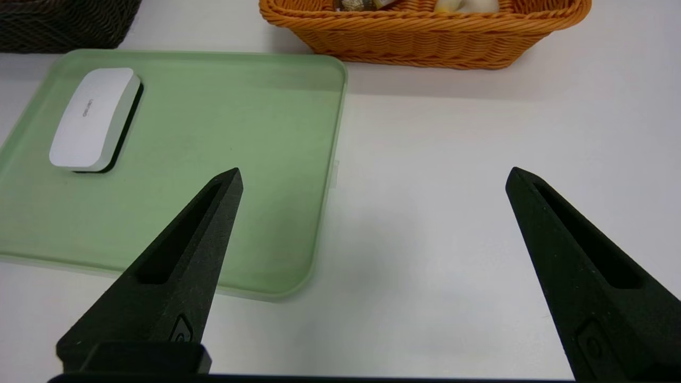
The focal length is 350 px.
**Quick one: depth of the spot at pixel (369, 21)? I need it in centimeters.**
roughly 30.5 cm

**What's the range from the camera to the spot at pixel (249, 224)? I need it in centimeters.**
roughly 32.9 cm

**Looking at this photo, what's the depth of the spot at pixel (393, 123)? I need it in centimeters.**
roughly 36.2 cm

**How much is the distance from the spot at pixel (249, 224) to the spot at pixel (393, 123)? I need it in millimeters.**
roughly 179 mm

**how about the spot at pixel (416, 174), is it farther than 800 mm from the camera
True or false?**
false

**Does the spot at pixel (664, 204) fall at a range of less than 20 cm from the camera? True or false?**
false

